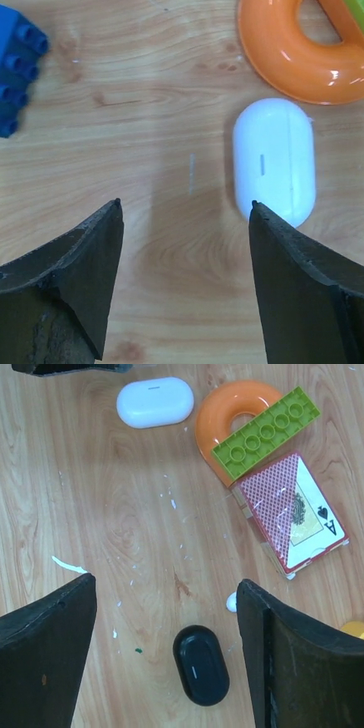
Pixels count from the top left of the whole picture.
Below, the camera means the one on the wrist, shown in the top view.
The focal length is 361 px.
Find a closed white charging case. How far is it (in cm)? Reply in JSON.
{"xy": [274, 161], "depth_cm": 17.2}
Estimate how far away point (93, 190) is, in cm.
20.1
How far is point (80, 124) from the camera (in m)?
0.202
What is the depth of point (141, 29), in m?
0.201
